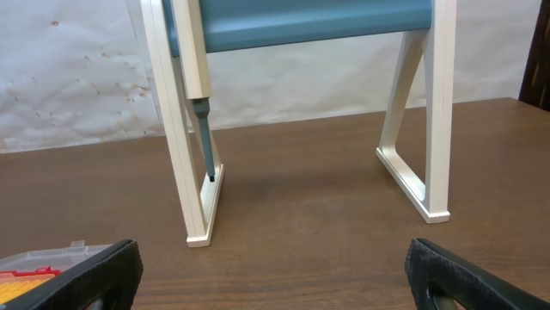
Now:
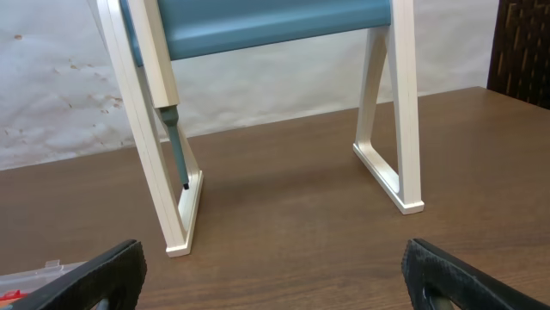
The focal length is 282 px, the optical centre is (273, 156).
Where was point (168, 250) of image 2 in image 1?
[188, 240]
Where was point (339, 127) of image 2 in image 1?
[361, 130]
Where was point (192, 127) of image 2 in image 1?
[215, 121]
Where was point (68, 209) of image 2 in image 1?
[92, 193]
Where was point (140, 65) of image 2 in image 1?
[176, 56]
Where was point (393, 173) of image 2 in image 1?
[418, 180]
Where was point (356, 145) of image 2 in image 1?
[379, 149]
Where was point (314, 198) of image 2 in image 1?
[336, 200]
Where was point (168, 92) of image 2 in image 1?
[202, 84]
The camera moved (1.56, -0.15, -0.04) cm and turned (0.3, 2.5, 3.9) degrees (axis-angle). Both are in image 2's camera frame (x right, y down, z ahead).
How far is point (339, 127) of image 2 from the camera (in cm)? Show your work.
Same point in image 1: (361, 130)
Lens distortion: small
Corrected for the turn = (361, 130) rotated by (-0.3, -2.5, -3.9) degrees = (346, 126)
Parallax in x = 346 - 339 = 7 px, too small to triangulate
Depth by eye ≈ 56.7 cm
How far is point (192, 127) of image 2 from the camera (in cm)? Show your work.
Same point in image 1: (215, 121)
Lens distortion: small
Corrected for the turn = (215, 121) rotated by (-0.3, -2.5, -3.9) degrees = (200, 127)
Parallax in x = 200 - 192 = 8 px, too small to triangulate
Depth by eye ≈ 62.3 cm
